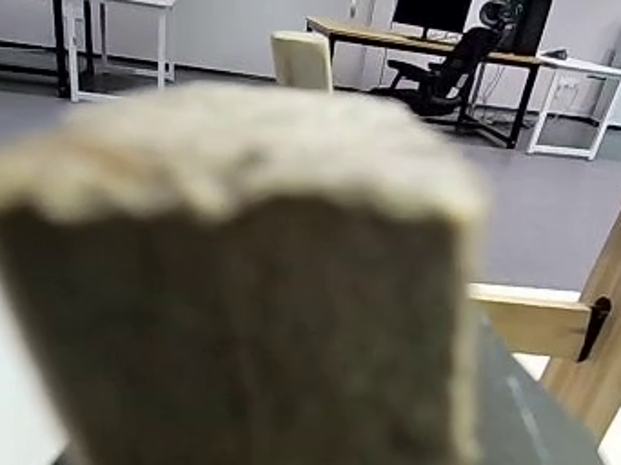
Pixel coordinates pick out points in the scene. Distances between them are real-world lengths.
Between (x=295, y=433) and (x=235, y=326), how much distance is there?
12 millimetres

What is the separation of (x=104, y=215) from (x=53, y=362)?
1.4 centimetres

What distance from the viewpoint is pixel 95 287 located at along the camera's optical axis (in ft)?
0.143

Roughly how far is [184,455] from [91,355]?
13 millimetres

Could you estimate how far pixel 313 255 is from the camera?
0.044 m

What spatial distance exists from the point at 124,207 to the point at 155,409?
18 millimetres

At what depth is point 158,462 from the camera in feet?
0.159

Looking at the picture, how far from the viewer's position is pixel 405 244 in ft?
0.147

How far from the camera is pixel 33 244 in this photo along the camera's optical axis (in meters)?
0.042

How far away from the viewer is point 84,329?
0.146 feet

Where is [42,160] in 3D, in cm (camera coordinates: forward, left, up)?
(4.6, 2.3, 0.6)

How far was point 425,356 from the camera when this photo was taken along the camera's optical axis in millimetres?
47

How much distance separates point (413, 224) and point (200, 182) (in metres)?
0.018

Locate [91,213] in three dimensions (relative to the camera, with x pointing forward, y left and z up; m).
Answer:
(0.043, 0.017, 0.002)

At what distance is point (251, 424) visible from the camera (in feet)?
0.157

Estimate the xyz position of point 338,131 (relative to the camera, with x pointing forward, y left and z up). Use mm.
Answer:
(54, -3, 10)

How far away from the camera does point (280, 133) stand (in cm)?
5.2
